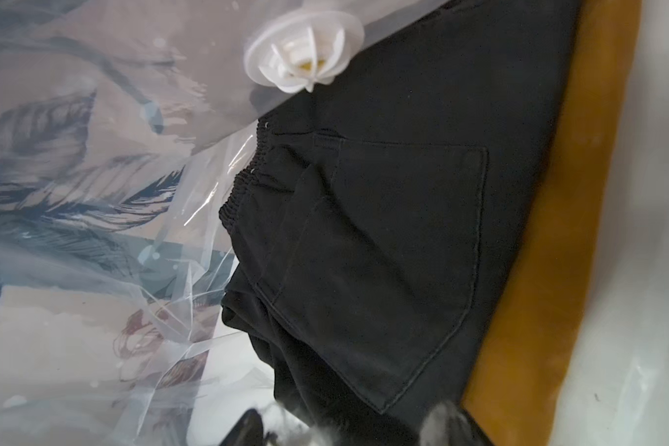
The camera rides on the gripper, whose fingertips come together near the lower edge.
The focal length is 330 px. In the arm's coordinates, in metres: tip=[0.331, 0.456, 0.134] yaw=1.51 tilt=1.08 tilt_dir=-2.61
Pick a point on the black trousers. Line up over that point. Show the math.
Black trousers: at (387, 250)
Where the gripper would land: (523, 400)
Gap right in the image ≈ -0.048 m
Gap up in the image ≈ 0.078 m
Image right, in the arm's axes = (cos(yaw), sin(yaw)) = (cos(1.51), sin(1.51)) = (0.061, 0.998)
Image up, in the arm's axes = (-sin(yaw), cos(yaw)) = (-0.998, 0.061)
Move = gap right * image right + gap up * image up = -0.048 * (0.061, 0.998) + 0.078 * (-0.998, 0.061) = (-0.081, -0.043) m
Goal = tip + move = (0.331, 0.456) + (-0.081, -0.043) = (0.250, 0.413) m
Distance to move = sqrt((-0.081)^2 + (-0.043)^2) = 0.092 m
Lined up already (within 0.02 m)? 0.092 >= 0.02, so no
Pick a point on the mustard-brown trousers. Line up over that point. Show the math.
Mustard-brown trousers: at (567, 250)
Where the gripper would land: (523, 400)
Gap right in the image ≈ 0.039 m
Gap up in the image ≈ 0.063 m
Image right, in the arm's axes = (cos(yaw), sin(yaw)) = (cos(1.51), sin(1.51)) = (0.061, 0.998)
Image up, in the arm's axes = (-sin(yaw), cos(yaw)) = (-0.998, 0.061)
Move = gap right * image right + gap up * image up = 0.039 * (0.061, 0.998) + 0.063 * (-0.998, 0.061) = (-0.060, 0.043) m
Goal = tip + move = (0.331, 0.456) + (-0.060, 0.043) = (0.271, 0.499) m
Distance to move = sqrt((-0.060)^2 + 0.043^2) = 0.074 m
Lined up already (within 0.02 m)? 0.074 >= 0.02, so no
